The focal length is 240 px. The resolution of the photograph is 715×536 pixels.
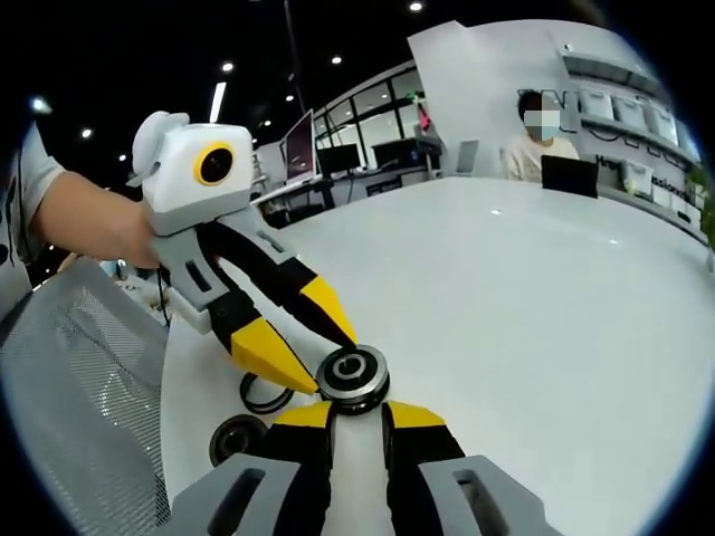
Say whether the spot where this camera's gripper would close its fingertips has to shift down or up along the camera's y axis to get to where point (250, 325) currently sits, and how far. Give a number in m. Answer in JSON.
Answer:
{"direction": "up", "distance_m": 0.042}

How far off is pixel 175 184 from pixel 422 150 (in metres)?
2.49

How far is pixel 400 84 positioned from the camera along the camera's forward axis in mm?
2443

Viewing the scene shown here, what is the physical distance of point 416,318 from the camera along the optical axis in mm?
189

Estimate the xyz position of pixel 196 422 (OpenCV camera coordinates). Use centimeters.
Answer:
(-12.3, 10.3, 12.4)

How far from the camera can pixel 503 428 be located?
0.299 feet

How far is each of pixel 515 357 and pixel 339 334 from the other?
11.9cm

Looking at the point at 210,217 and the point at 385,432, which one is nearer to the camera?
the point at 385,432

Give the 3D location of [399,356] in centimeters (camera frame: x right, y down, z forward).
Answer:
(2.8, 4.9, 15.7)

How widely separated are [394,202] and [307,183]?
0.906ft

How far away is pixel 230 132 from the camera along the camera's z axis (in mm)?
105

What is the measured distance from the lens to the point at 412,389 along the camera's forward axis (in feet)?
0.43

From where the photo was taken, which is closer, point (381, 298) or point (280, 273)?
point (280, 273)

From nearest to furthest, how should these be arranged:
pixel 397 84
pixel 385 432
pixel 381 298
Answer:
pixel 385 432 → pixel 381 298 → pixel 397 84

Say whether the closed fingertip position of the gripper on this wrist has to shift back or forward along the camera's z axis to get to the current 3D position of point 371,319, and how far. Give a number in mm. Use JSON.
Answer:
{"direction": "forward", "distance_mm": 75}

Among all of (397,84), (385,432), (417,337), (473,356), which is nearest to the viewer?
(385,432)

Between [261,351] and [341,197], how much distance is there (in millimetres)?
2041

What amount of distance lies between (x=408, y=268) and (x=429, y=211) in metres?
0.27

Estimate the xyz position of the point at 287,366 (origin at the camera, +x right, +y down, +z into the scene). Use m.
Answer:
(-0.035, 0.040, 0.107)

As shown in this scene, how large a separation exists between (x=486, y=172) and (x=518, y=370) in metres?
2.42

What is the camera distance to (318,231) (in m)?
0.51

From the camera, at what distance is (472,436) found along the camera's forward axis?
0.308 ft

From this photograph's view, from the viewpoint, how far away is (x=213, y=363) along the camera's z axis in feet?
0.60

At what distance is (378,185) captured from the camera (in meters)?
2.02

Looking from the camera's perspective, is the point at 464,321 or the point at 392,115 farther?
the point at 392,115

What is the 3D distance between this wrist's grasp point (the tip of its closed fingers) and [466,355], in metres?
0.07

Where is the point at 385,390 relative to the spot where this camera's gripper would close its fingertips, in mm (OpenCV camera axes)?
(12, 0, 3)
